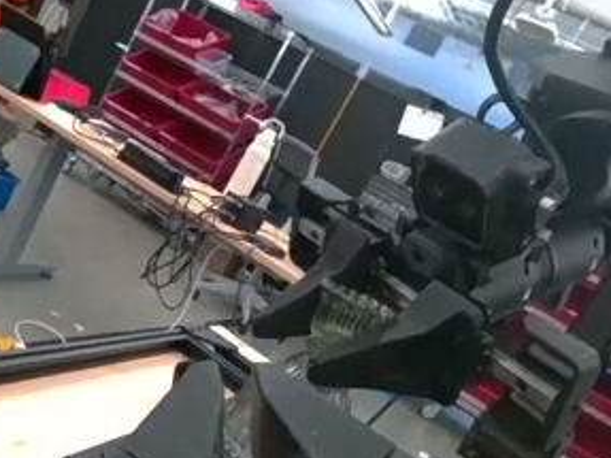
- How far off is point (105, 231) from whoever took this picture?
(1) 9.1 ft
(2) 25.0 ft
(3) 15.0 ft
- (3) 15.0 ft
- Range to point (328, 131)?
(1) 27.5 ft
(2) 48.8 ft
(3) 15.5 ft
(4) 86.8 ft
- (3) 15.5 ft
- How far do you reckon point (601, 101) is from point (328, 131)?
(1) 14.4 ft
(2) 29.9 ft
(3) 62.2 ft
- (1) 14.4 ft
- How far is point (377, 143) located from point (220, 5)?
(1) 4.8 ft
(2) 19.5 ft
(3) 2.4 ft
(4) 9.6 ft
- (1) 4.8 ft
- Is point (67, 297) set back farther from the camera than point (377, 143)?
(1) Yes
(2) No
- (2) No
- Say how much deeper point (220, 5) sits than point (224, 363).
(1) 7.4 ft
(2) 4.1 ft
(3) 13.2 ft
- (3) 13.2 ft
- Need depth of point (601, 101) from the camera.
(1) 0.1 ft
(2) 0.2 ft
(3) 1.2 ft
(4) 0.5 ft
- (3) 1.2 ft
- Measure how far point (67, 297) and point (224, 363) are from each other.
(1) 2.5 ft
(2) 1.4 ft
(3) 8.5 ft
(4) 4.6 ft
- (3) 8.5 ft
